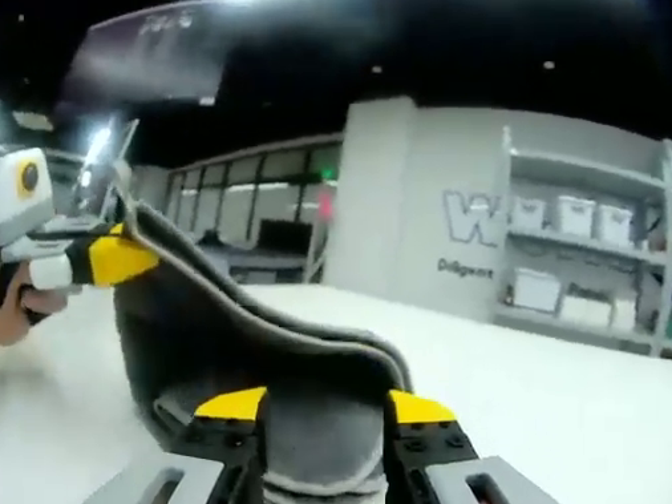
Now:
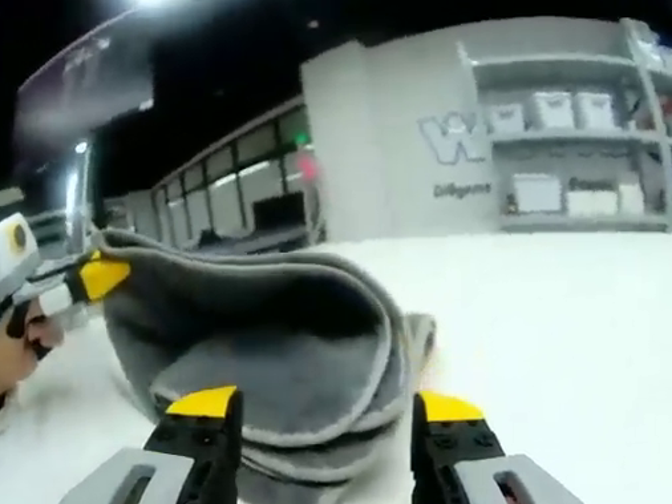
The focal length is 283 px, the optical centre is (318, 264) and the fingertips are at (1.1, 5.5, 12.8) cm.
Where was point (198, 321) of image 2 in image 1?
[213, 342]
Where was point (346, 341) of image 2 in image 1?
[356, 406]
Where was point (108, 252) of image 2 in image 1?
[134, 233]
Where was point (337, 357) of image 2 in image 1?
[347, 418]
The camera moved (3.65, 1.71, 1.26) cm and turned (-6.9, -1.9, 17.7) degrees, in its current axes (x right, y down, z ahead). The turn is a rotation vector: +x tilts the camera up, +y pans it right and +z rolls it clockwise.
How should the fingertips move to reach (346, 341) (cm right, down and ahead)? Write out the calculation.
In image 1: (356, 406)
Lens distortion: too large to triangulate
Depth by eye ≈ 15.7 cm
Right of the camera = (x - centre x) * depth / focal length = (346 - 318) * 15.7 / 283 = 1.6 cm
Down from the camera = (y - centre y) * depth / focal length = (341 - 264) * 15.7 / 283 = 4.3 cm
From the fingertips = (right, down, depth) - fingertips = (1.6, 4.3, 15.7) - (1.1, 5.5, 12.8) = (0.5, -1.2, 2.9) cm
Would closing now pinch that exact spot? no
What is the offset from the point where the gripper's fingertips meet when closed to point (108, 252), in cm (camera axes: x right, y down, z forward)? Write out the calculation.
In image 1: (134, 233)
Lens distortion: too large to triangulate
Depth by eye ≈ 19.0 cm
Right of the camera ≈ -17.8 cm
Down from the camera ≈ -1.1 cm
From the fingertips = (right, down, depth) - fingertips = (-17.8, -1.1, 19.0) - (1.1, 5.5, 12.8) = (-18.9, -6.6, 6.2) cm
Would closing now pinch that exact spot? no
